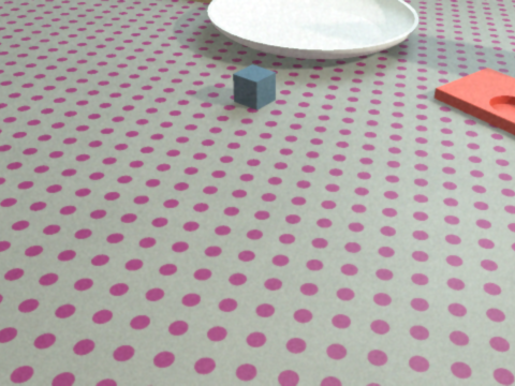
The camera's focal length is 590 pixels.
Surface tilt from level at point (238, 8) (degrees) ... 28 deg
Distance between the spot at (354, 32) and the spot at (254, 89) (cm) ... 19.2 cm
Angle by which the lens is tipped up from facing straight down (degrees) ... 55 deg
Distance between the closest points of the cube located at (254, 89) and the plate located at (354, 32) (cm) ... 4.6 cm
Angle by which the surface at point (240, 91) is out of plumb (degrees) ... 0 deg
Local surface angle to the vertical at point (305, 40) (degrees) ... 90 deg
